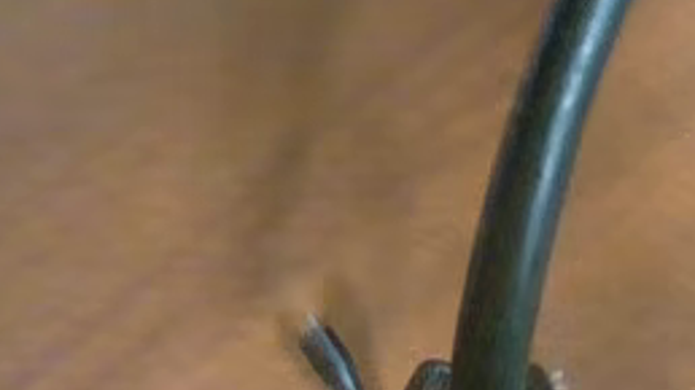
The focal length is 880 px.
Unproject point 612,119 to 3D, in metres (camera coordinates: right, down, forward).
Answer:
(0.115, -0.032, 0.368)

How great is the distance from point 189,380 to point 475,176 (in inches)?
5.88

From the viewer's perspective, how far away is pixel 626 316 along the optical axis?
0.350 m

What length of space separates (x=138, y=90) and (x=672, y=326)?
0.268 metres

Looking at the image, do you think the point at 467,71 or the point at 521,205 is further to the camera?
the point at 467,71

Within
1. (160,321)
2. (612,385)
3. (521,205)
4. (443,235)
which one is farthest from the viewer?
(160,321)

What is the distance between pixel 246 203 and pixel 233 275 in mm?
32

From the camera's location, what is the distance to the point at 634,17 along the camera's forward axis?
1.225 ft

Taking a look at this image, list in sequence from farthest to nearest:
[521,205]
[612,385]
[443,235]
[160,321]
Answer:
[160,321], [443,235], [612,385], [521,205]

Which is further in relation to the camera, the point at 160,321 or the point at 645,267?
the point at 160,321

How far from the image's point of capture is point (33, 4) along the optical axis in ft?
1.525

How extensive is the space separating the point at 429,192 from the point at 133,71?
6.28 inches

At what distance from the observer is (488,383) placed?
0.071 meters

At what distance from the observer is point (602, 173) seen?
36.4 cm

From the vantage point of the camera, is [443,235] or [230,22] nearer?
[443,235]

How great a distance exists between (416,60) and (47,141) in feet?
0.594

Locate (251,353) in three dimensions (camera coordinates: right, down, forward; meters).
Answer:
(-0.038, 0.066, 0.393)

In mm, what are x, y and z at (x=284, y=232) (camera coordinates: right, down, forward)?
(-26, 16, 400)

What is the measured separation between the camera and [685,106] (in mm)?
359

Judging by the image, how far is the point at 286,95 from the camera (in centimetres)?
41.4

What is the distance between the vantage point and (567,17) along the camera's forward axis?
6.7 cm

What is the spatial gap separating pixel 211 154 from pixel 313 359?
106mm

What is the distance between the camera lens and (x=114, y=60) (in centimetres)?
44.4
